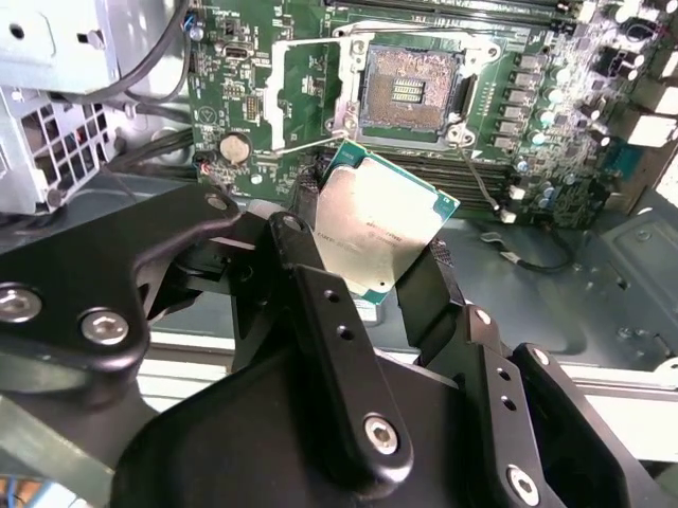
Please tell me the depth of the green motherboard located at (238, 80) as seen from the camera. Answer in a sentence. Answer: The green motherboard located at (238, 80) is at a depth of 0.270 meters.
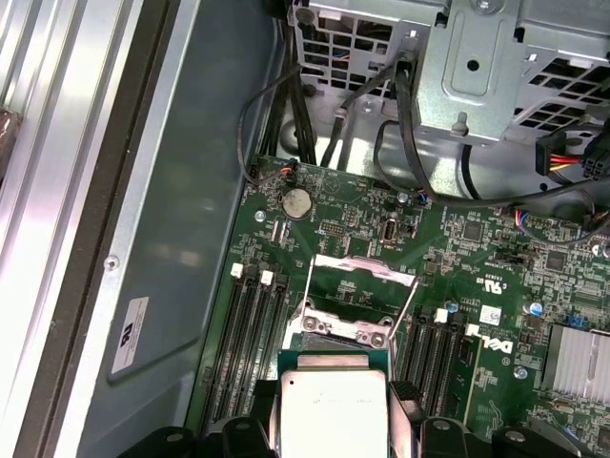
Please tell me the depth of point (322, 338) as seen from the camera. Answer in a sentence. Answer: Point (322, 338) is at a depth of 0.253 meters.
